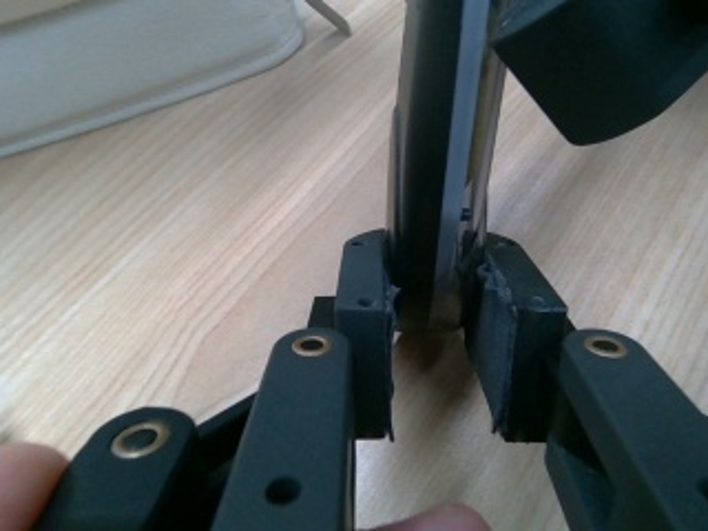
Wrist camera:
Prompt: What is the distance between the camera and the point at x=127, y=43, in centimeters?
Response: 16.4 cm.

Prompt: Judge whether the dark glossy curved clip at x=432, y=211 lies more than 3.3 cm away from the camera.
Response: Yes.

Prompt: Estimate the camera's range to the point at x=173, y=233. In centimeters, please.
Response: 15.3 cm.

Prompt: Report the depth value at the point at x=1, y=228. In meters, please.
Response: 0.171 m.

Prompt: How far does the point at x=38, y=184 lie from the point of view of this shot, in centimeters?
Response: 18.0 cm.

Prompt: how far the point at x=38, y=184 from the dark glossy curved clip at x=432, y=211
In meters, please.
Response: 0.163 m.

